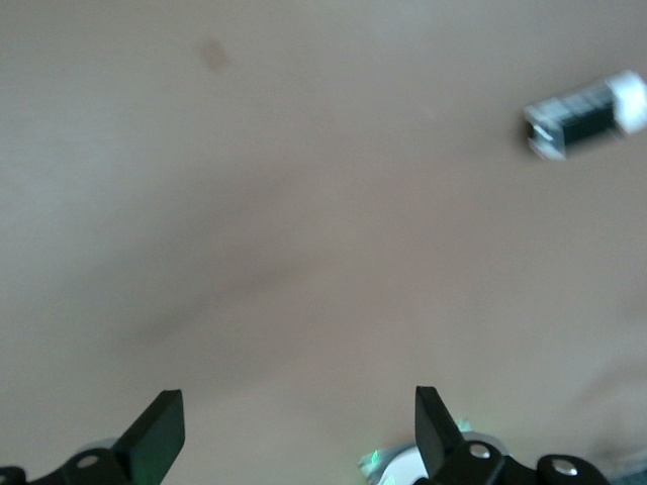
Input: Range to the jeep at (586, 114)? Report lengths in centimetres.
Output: I'd estimate 44 centimetres.
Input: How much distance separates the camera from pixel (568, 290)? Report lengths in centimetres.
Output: That's 56 centimetres.
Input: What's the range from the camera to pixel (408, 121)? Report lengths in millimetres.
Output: Somewhere near 448 millimetres.
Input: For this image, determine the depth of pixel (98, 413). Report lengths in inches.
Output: The depth is 23 inches.
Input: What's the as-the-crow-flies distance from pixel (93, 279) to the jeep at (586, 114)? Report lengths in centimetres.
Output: My estimate is 62 centimetres.
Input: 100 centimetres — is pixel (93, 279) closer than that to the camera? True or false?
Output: true
